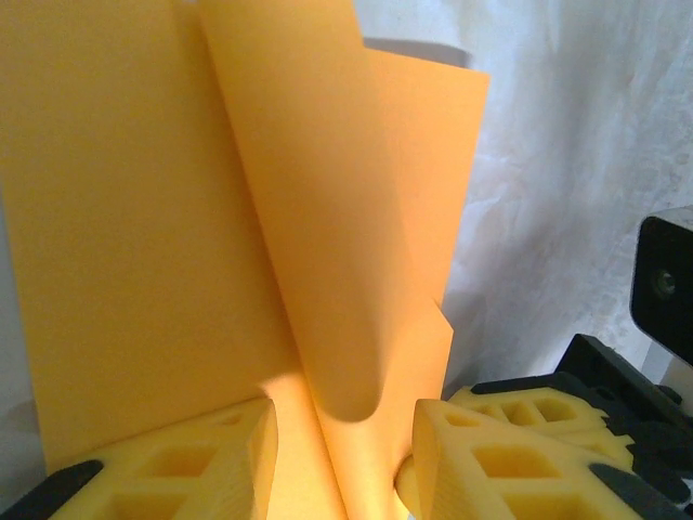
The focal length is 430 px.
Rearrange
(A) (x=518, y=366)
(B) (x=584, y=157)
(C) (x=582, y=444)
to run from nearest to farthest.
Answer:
1. (C) (x=582, y=444)
2. (B) (x=584, y=157)
3. (A) (x=518, y=366)

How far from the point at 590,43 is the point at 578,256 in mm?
102

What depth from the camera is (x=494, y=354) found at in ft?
0.57

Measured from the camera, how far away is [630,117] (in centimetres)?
20.6

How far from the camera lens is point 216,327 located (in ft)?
0.25

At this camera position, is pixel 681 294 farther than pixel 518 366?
No

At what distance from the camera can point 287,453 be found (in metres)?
0.10

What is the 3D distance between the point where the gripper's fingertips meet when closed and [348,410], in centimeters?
0.7

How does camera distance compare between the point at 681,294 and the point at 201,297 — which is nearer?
the point at 201,297

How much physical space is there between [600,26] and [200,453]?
184 mm

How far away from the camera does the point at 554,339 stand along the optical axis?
228 millimetres

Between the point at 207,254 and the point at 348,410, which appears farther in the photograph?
the point at 348,410

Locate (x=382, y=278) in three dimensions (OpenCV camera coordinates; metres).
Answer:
(0.010, 0.003, 0.094)

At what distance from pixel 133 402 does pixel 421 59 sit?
89mm

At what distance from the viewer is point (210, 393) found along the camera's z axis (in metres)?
0.08

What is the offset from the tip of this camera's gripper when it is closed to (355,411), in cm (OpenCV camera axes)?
(0.3, 0.1, 0.8)

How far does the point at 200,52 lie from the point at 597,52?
15.6cm

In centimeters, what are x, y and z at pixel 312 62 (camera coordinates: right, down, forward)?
(-0.4, -3.2, 6.7)

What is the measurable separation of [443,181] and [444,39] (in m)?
0.03

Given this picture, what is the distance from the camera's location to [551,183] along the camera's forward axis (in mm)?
162

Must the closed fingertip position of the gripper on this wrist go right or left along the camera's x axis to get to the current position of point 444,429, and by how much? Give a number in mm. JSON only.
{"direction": "right", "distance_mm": 18}

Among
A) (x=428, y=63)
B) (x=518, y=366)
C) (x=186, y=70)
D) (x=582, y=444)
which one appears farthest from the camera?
(x=518, y=366)

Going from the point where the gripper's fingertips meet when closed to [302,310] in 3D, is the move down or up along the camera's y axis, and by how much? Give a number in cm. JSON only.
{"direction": "up", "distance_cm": 2.5}

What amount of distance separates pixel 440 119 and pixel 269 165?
5.1cm

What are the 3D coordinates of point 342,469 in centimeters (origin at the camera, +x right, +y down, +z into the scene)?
(0.1, 5.4, 11.1)

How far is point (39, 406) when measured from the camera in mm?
61

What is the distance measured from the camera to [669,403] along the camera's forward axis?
139mm
